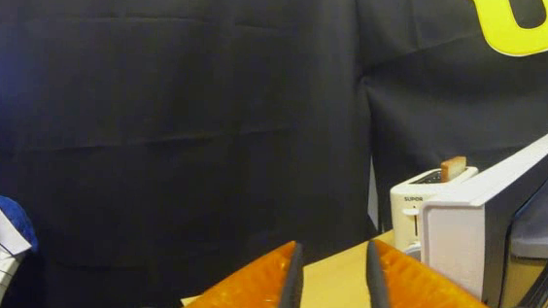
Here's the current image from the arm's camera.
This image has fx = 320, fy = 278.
the depth at the spot at (244, 221), in cm? Round it. -> 91
the depth at the spot at (91, 192), in cm? Round it. -> 73
the depth at the spot at (315, 21), in cm? Round it. -> 100
the depth at the spot at (524, 92), in cm? Round it. -> 63
the depth at the spot at (91, 124), in cm? Round it. -> 72
the depth at the spot at (90, 25), in cm? Round it. -> 70
how far is it the spot at (244, 221) to the spot at (418, 98)
In cm, please. Round it. -> 70
